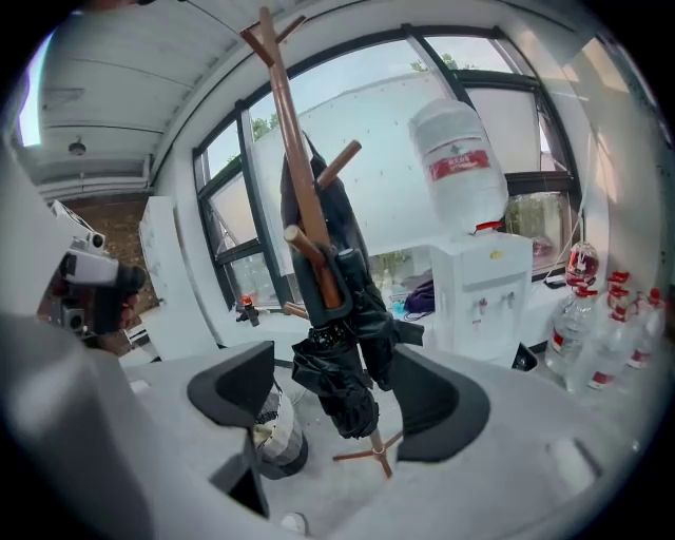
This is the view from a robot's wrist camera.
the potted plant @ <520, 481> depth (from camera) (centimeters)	Not in frame.
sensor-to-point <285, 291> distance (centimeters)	141.1
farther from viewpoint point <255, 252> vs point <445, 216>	point <255, 252>
